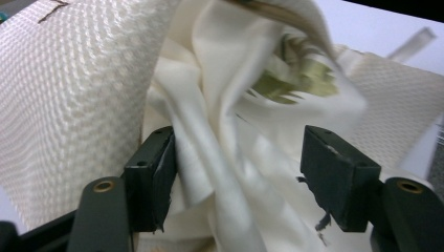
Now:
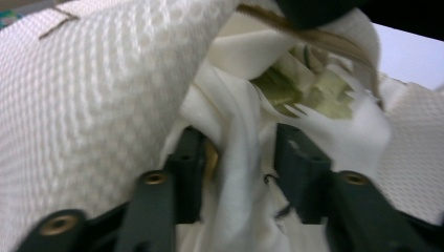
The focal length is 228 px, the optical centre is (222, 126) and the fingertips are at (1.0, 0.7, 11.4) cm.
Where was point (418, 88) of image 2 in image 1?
[372, 57]
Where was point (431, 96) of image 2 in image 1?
[383, 62]
